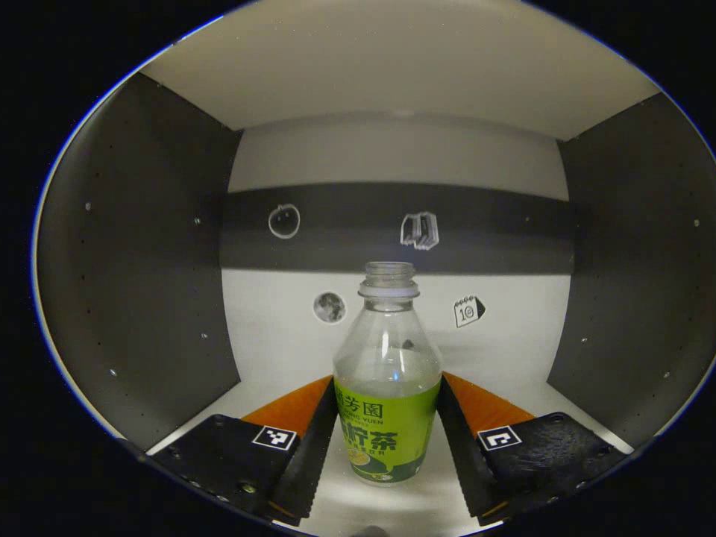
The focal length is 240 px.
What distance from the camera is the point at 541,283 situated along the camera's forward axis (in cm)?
24.2

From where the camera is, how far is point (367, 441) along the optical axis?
105 mm

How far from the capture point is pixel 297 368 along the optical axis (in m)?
0.291

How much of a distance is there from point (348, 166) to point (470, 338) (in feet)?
0.905

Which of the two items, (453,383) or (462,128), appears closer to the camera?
(453,383)

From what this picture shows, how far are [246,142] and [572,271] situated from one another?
1.638 ft

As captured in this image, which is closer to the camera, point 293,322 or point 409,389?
point 409,389

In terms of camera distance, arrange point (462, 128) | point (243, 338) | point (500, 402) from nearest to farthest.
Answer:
1. point (500, 402)
2. point (462, 128)
3. point (243, 338)

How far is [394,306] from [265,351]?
0.824 feet

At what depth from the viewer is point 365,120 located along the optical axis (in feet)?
0.828

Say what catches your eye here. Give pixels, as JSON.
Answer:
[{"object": "clear bottle", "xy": [388, 403]}]

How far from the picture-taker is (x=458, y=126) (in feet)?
0.785

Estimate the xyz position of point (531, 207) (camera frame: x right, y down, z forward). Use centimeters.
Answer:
(21.3, -9.0, 23.6)

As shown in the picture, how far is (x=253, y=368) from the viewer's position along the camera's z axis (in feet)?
0.988

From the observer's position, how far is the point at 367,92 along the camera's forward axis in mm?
201

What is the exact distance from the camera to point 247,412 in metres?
0.236

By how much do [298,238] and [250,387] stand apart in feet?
0.859

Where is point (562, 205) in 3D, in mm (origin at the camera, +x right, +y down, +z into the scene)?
(271, -102, 228)
